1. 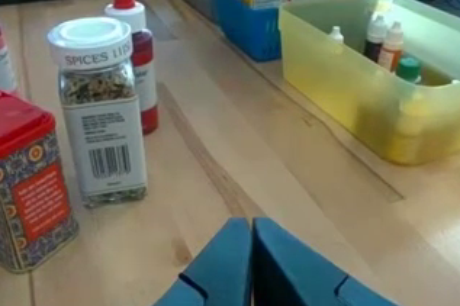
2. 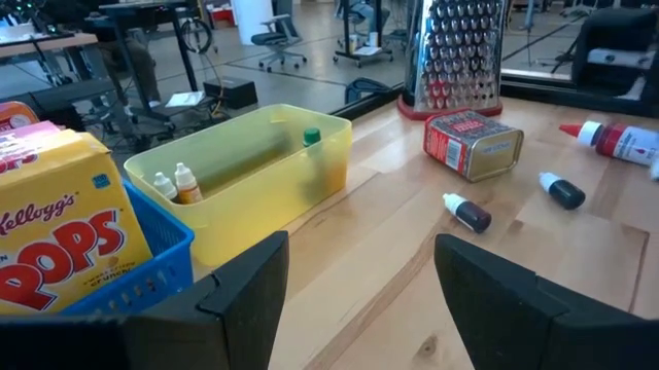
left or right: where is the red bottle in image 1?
left
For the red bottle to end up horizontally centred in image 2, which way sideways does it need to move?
left
